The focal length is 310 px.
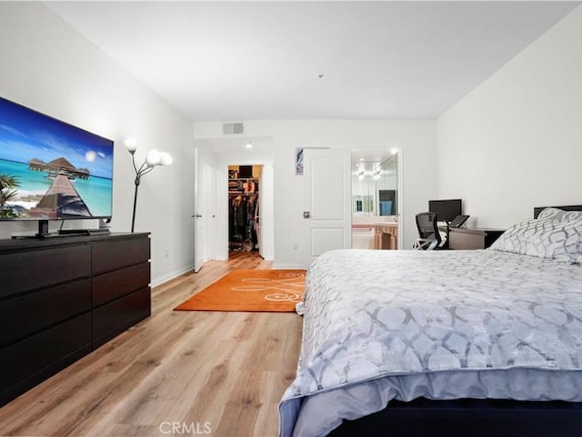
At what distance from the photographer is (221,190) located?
6864 mm

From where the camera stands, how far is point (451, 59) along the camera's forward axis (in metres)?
3.22

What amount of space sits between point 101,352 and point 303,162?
398 centimetres

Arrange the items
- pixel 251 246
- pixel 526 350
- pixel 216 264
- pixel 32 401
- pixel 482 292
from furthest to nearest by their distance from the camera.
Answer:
pixel 251 246 → pixel 216 264 → pixel 32 401 → pixel 482 292 → pixel 526 350

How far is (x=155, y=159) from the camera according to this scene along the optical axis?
353 centimetres

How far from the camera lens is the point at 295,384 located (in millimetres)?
895

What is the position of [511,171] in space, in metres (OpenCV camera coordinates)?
(2.36, -0.50, 3.23)

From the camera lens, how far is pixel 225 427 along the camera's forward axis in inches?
52.3

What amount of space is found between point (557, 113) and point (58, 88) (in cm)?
419

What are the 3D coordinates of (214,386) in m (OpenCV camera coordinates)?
(-0.40, 0.89, 1.66)

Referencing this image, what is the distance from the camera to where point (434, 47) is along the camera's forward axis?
9.77 ft

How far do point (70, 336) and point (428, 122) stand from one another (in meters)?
5.47

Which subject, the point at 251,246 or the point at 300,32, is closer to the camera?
the point at 300,32

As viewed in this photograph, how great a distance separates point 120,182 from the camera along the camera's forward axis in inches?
132

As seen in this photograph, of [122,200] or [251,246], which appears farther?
[251,246]

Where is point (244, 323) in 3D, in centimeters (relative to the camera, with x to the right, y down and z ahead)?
(-38, 89, 262)

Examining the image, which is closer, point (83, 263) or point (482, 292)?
point (482, 292)

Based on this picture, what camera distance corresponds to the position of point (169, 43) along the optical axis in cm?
294

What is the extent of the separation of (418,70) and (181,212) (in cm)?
382

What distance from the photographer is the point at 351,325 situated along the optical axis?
3.14ft

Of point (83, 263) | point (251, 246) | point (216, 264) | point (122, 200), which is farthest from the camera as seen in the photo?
point (251, 246)

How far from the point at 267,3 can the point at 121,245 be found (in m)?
2.19

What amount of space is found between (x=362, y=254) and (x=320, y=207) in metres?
3.14
